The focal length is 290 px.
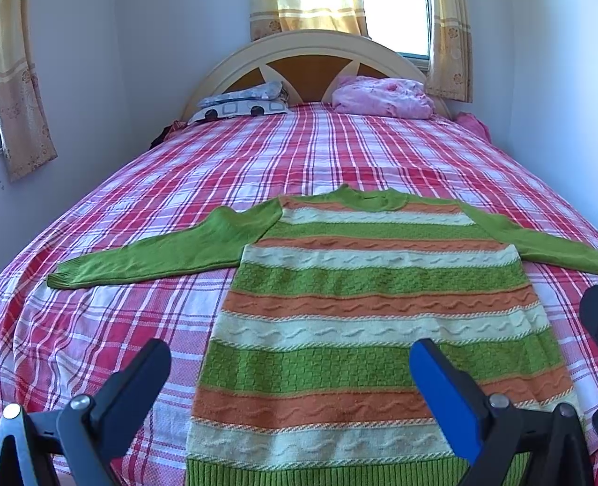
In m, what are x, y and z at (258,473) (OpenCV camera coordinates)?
(-0.031, 0.184, 0.173)

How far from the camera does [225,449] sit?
0.617ft

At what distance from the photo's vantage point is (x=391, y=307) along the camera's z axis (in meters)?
0.296

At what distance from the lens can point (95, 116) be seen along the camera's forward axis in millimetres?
1398

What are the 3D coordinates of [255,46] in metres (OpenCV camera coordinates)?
(-0.266, -1.300, 1.549)

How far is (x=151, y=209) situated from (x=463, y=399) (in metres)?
0.648

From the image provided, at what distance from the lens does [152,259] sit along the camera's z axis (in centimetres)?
41.1

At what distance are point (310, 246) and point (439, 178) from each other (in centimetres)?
43.4

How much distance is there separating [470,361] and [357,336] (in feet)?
0.406

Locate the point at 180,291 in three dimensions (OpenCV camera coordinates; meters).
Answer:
(-0.155, 0.063, 0.349)

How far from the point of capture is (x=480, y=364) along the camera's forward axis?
226 mm

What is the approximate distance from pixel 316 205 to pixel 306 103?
1.500 meters

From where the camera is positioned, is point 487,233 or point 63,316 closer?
point 63,316

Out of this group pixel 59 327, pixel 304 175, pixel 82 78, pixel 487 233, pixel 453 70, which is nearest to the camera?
pixel 59 327

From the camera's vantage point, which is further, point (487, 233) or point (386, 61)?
point (386, 61)

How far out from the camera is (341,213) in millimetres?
484

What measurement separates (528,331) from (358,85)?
5.237 ft

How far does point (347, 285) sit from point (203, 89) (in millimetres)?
1930

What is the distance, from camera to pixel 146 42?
1.520 meters

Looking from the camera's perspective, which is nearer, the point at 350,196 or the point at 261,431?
the point at 261,431

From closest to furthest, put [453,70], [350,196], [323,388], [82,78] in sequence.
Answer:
[323,388] < [350,196] < [82,78] < [453,70]

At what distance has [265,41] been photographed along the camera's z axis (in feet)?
5.011

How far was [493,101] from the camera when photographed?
163.3 centimetres
